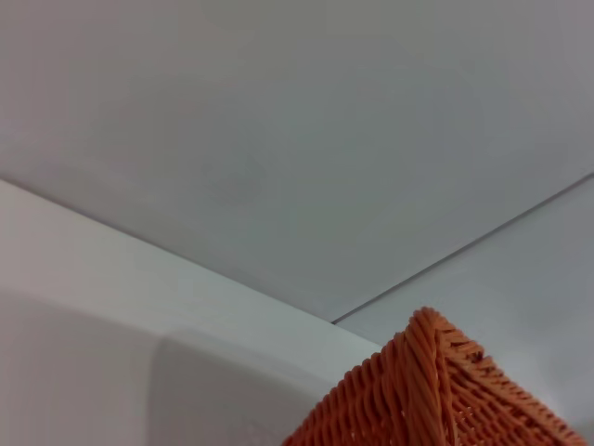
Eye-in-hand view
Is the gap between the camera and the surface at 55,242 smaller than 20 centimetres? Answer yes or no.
No
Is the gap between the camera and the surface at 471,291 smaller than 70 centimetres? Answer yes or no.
Yes
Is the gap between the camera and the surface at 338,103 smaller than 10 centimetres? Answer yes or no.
No
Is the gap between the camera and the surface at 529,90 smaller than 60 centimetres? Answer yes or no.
Yes
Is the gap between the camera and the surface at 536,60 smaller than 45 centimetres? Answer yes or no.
Yes
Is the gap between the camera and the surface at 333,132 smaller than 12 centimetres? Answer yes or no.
No
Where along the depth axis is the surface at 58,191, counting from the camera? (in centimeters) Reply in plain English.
The z-distance from the camera to the surface at 58,191 is 29.3 centimetres.
